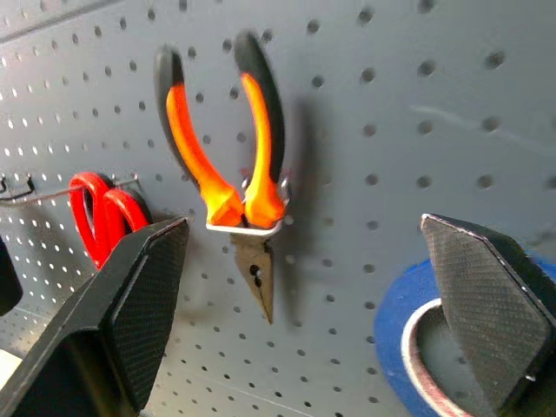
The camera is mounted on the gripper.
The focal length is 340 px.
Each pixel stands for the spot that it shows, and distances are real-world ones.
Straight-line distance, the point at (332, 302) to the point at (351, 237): 1.8 inches.
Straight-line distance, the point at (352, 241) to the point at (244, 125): 3.3 inches.
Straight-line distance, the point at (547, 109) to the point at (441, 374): 5.3 inches.
